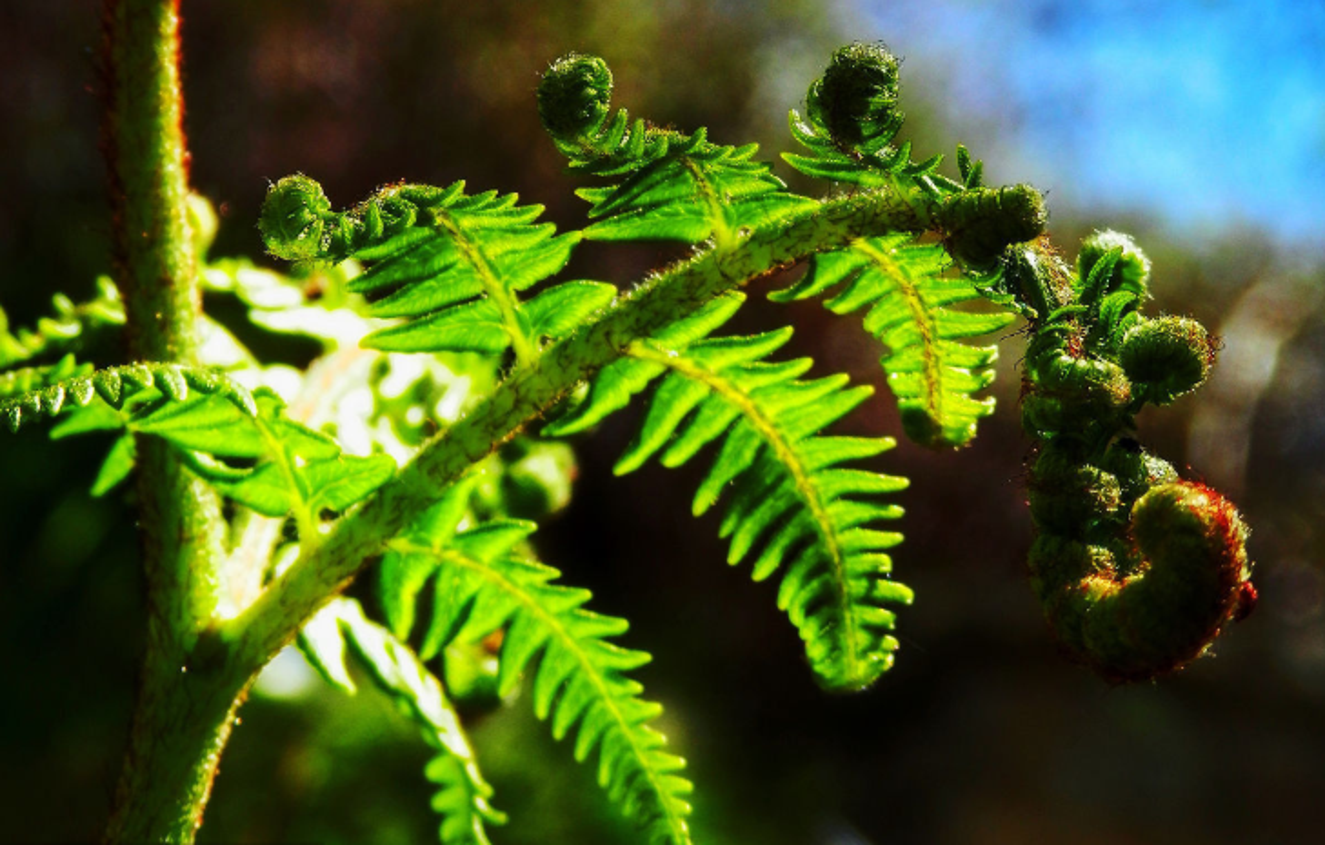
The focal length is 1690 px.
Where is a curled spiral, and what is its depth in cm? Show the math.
Location: (1115, 491)
Edges: (1085, 244), (1155, 676)
Apparent size = √((1155 - 1085)² + (676 - 244)²) = 438 px
Real size ≈ 2.7 cm
Distance from the camera = focal length · real size / apparent size = 1690 · 2.7 / 438 = 10.4 cm
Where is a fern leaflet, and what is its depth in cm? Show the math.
Location: (771, 478)
Edges: (666, 333), (895, 649)
Apparent size = √((895 - 666)² + (649 - 333)²) = 390 px
Real size ≈ 2.8 cm
Distance from the camera = focal length · real size / apparent size = 1690 · 2.8 / 390 = 12.1 cm
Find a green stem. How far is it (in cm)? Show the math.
Location: (535, 400)
Edges: (224, 629), (889, 193)
Apparent size = √((889 - 224)² + (629 - 193)²) = 795 px
Real size ≈ 5.6 cm
Distance from the camera = focal length · real size / apparent size = 1690 · 5.6 / 795 = 11.9 cm
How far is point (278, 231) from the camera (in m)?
0.107
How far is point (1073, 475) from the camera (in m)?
0.104
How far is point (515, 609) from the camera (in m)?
0.127
